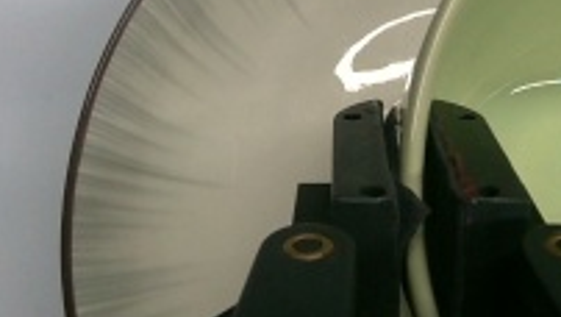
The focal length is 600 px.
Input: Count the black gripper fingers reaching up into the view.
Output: There are two black gripper fingers.
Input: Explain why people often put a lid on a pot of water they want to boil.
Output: A lid traps heat and steam, so the water comes to a boil faster.
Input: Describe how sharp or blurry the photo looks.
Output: The photo is low-resolution and somewhat soft, with little fine detail.
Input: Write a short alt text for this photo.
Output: Black gripper at the rim of green dishware
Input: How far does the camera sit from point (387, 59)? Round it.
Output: about 15 cm
